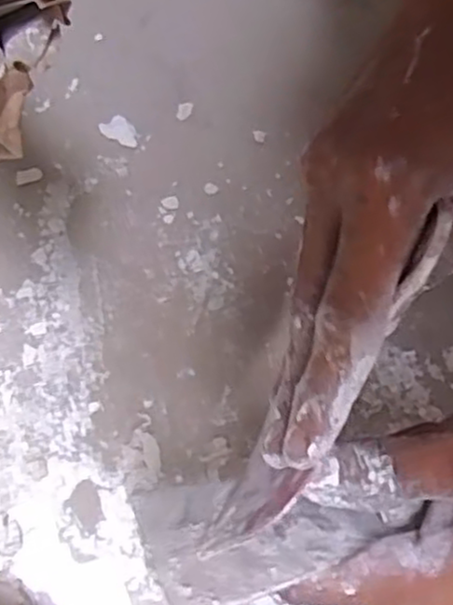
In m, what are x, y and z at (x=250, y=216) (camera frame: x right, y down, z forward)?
(0.014, -0.054, 0.454)

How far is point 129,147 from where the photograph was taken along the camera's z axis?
1.483 ft

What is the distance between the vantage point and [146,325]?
42.1 centimetres

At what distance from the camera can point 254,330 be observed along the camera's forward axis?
43.2 centimetres

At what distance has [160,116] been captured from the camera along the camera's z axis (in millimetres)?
460

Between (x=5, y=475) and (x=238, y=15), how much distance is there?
1.121 feet

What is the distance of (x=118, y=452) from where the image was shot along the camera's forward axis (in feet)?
1.304

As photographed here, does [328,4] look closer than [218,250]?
No

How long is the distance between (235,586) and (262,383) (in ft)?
0.628

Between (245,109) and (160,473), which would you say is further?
(245,109)

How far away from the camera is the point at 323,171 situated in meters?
0.236

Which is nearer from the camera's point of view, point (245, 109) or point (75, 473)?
point (75, 473)

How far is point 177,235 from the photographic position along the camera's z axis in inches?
17.34

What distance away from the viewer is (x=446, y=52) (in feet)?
0.752

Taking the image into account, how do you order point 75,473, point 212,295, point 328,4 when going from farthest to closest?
point 328,4 > point 212,295 > point 75,473

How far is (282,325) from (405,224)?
22.1 centimetres

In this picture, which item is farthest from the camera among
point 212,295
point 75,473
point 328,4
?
point 328,4

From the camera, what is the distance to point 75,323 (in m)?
0.414

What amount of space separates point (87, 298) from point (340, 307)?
0.226 m

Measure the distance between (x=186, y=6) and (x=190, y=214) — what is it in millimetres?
165

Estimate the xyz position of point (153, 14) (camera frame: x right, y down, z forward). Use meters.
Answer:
(-0.050, -0.204, 0.485)

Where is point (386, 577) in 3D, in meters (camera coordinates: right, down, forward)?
(0.046, 0.081, 0.245)

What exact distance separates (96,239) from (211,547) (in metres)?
0.228
